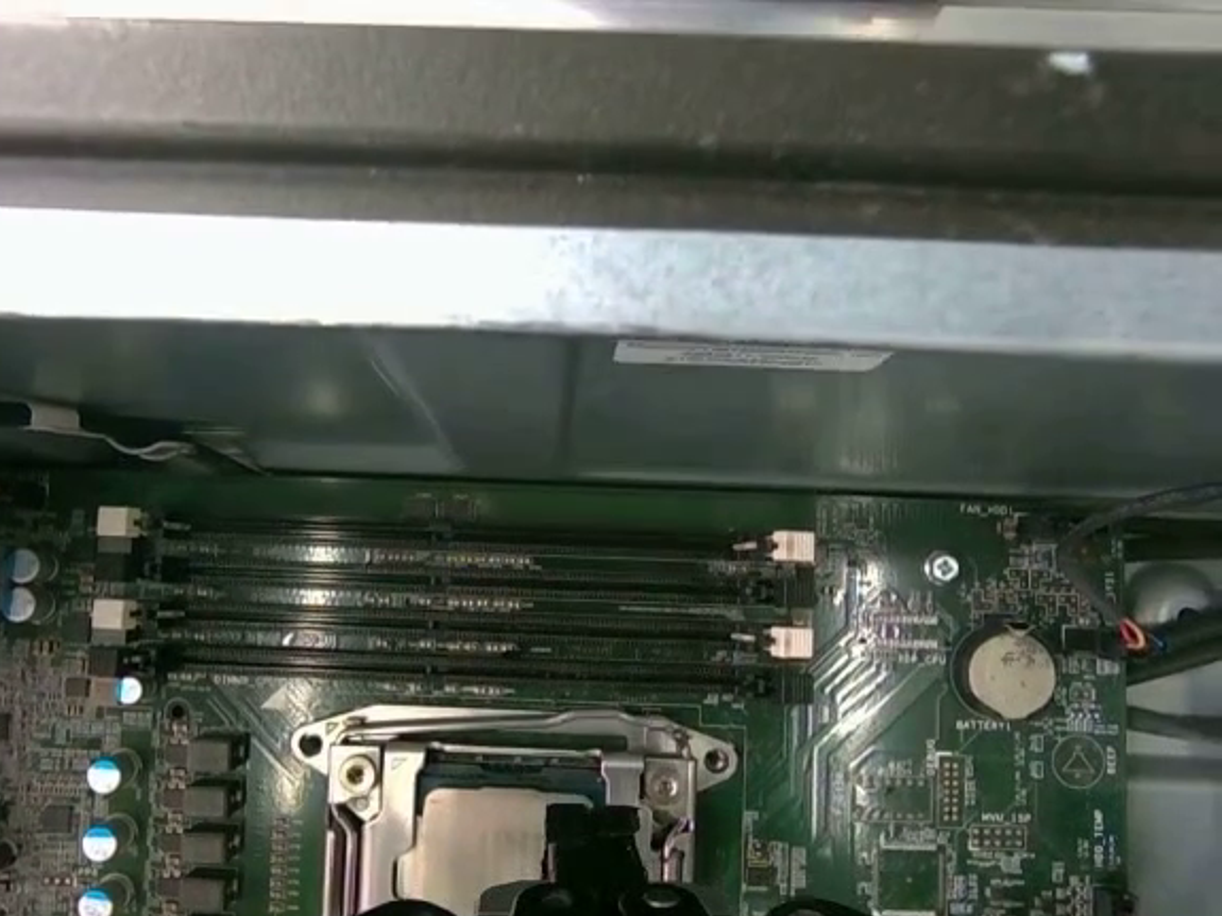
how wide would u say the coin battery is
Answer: 0.9 in
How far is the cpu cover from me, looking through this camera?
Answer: 7.5 in
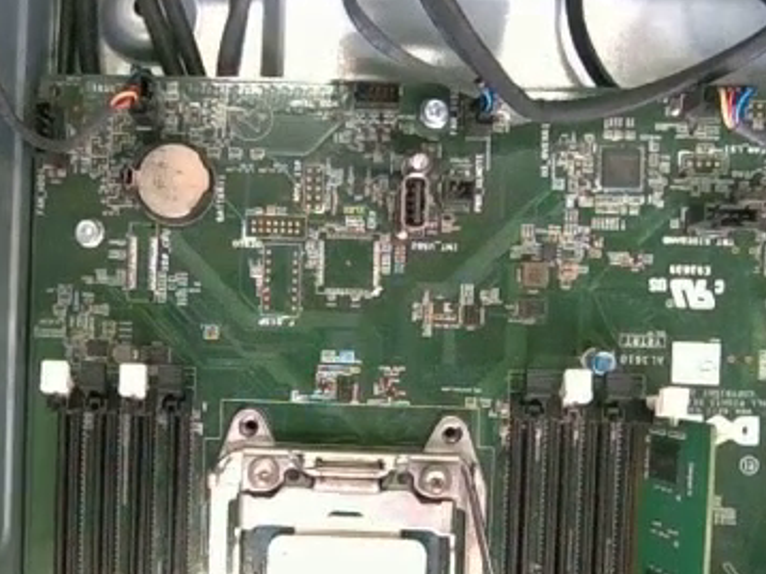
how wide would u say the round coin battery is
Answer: 0.8 in
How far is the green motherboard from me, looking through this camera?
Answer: 9.2 in
